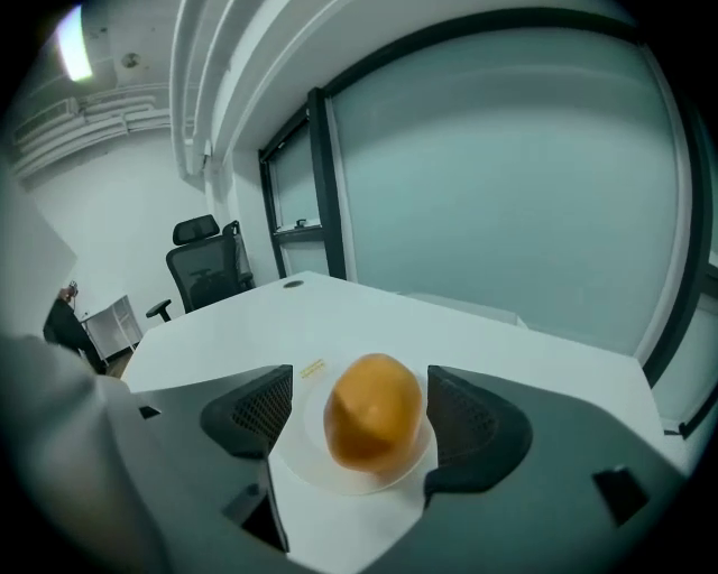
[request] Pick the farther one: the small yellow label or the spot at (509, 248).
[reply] The spot at (509, 248).
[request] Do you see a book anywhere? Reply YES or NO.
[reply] NO.
